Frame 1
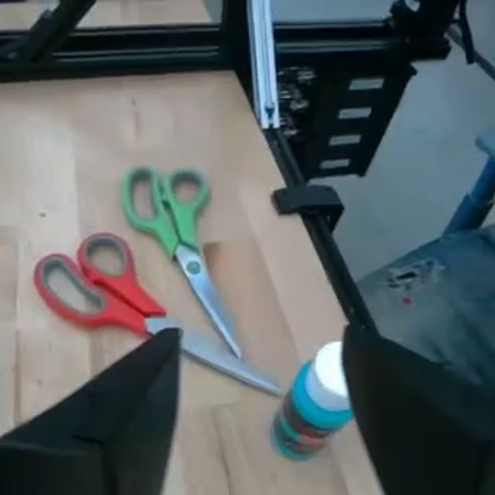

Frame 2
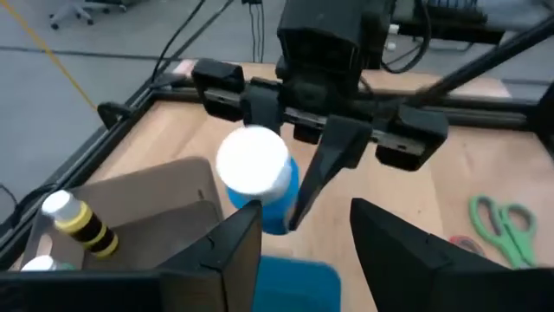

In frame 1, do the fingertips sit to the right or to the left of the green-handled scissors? right
